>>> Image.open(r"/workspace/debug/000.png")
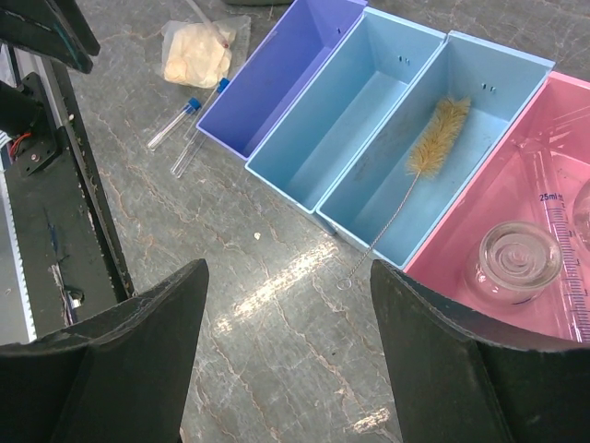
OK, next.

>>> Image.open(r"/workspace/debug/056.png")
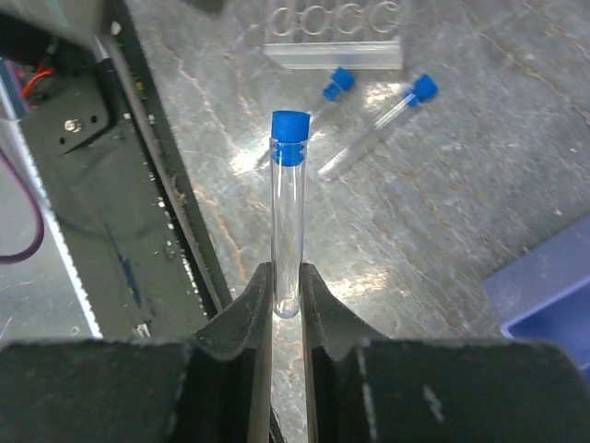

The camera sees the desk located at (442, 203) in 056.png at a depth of 22cm.
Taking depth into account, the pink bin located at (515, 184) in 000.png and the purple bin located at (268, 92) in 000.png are 24cm apart.
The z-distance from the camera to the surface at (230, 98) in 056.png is 25cm.
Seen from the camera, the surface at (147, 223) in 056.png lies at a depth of 29cm.
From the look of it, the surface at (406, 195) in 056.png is 22cm from the camera.
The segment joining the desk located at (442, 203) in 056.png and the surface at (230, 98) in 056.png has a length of 16cm.
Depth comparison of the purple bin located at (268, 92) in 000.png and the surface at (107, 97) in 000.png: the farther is the surface at (107, 97) in 000.png.
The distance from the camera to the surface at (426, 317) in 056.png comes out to 23cm.
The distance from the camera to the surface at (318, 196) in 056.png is 24cm.
